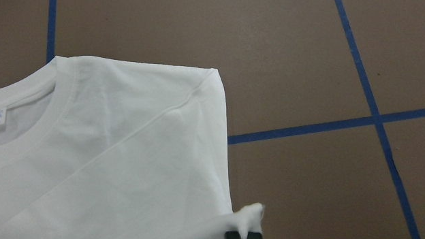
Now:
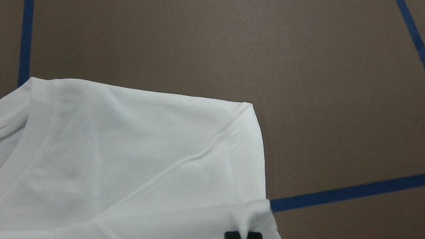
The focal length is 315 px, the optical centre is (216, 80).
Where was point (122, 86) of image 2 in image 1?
[124, 60]
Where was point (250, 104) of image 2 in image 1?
[216, 69]
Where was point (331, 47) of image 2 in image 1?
[281, 27]
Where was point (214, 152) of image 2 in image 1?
[191, 105]
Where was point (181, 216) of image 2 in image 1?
[167, 147]
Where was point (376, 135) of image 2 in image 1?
[311, 90]
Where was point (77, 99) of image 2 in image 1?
[90, 70]
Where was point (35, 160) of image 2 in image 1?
[62, 113]
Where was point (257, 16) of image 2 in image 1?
[225, 5]
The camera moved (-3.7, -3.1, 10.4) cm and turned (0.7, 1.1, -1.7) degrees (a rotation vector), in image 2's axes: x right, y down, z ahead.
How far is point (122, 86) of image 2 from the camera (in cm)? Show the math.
In image 1: (124, 60)
Lens distortion: small
Without the rotation = (124, 60) rotated by (-0.7, -1.1, 1.7) degrees = (118, 61)
Disparity in y = 61 - 86 = -25 px
Pixels from centre = 61 - 80 = -19 px
Depth = (focal length · move down - pixels from centre · move ahead) / disparity = (315 · (-3.1) - (-19) · 10.4) / (-25) = (-976.5 - (-197.6)) / (-25) = -778.9 / (-25) = 31.2 cm
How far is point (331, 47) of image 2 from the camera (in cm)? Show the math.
In image 1: (281, 27)
Lens distortion: small
Without the rotation = (281, 27) rotated by (-0.7, -1.1, 1.7) degrees = (276, 33)
Disparity in x = 276 - 331 = -55 px
Pixels from centre = 276 - 216 = 60 px
Depth = (focal length · move right - pixels from centre · move ahead) / disparity = (315 · (-3.7) - 60 · 10.4) / (-55) = (-1165.5 - 624) / (-55) = -1789.5 / (-55) = 32.5 cm
